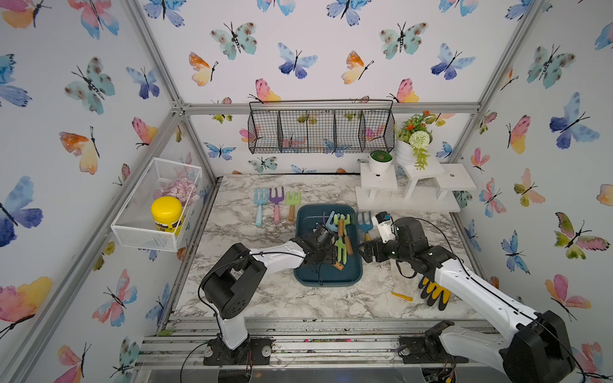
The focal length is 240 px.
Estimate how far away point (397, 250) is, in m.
0.69
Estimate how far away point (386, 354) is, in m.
0.76
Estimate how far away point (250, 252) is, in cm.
52.1
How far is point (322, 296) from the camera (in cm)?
86.6
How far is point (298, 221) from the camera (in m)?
0.99
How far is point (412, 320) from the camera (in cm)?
83.3
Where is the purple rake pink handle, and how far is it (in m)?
(276, 209), 1.102 m
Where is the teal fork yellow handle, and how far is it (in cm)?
(365, 226), 105.9 cm
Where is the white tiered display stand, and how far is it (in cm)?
(425, 196), 113.2 cm
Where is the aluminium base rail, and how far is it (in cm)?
(344, 343), 77.9 cm
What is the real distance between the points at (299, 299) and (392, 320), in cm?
32.8
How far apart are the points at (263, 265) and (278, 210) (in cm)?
60.5
